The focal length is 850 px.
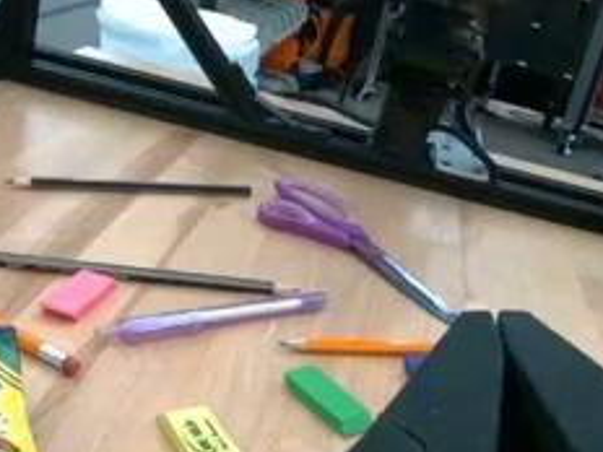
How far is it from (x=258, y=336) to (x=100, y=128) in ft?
1.047

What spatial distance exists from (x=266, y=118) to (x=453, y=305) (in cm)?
28.8

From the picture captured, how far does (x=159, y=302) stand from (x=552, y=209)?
40.5cm

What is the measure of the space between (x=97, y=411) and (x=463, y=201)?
43.6 cm

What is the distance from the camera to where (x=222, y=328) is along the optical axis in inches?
18.20

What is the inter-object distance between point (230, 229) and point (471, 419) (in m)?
0.511

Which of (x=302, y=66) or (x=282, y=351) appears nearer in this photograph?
(x=282, y=351)

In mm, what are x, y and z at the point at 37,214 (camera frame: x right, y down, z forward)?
(-160, -8, 543)

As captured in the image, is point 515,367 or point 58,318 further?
point 58,318

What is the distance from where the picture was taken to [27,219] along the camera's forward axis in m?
0.532

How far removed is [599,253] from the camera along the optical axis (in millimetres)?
690

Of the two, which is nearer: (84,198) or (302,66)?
(84,198)

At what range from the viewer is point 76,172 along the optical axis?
61.5 cm

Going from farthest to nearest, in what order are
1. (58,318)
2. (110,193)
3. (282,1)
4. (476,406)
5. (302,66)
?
1. (302,66)
2. (282,1)
3. (110,193)
4. (58,318)
5. (476,406)

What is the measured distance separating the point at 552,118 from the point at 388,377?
12.580ft

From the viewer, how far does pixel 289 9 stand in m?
2.937

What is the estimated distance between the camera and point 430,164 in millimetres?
748

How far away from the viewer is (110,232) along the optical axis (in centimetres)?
54.0

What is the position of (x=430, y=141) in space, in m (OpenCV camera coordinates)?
(0.119, -0.078, 0.766)

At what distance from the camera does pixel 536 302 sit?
0.576 meters

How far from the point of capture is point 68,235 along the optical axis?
0.525 metres

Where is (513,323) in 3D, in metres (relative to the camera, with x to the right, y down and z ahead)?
(0.026, 0.012, 0.101)

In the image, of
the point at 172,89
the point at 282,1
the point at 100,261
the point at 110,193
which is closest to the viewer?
the point at 100,261
